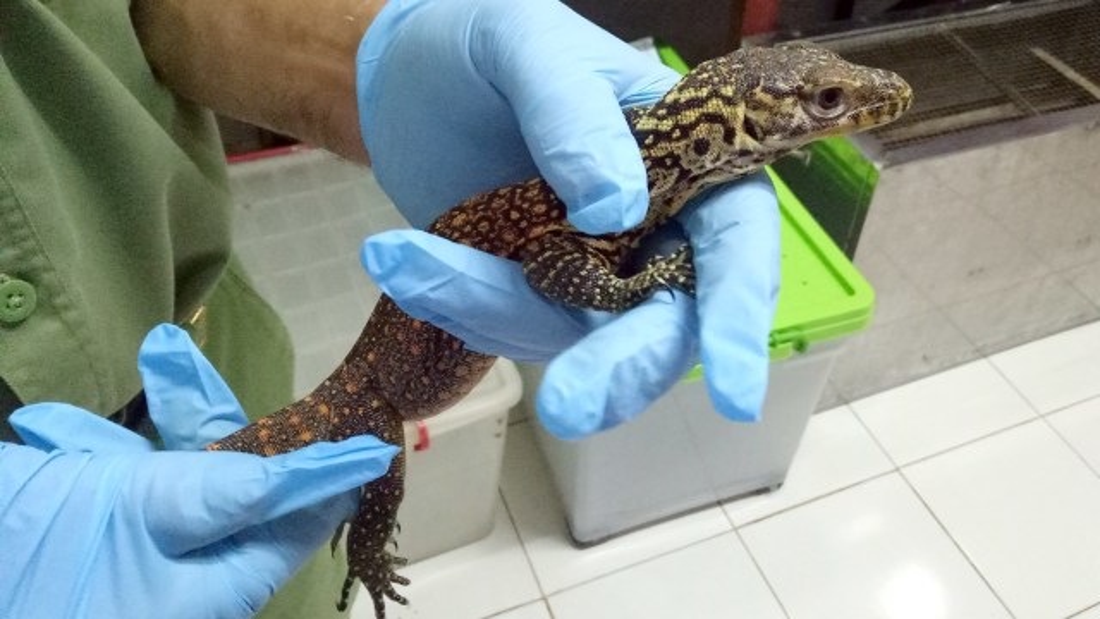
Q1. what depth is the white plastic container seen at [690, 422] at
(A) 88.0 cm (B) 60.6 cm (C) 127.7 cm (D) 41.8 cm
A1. C

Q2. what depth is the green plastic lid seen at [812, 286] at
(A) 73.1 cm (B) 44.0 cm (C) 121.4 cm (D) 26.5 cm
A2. C

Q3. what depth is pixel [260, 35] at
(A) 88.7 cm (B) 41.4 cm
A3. A

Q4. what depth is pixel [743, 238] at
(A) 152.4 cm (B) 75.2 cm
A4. B

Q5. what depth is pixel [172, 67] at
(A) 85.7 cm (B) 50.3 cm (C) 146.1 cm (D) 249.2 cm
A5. A

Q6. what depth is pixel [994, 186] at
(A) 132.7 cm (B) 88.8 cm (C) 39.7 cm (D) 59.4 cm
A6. A

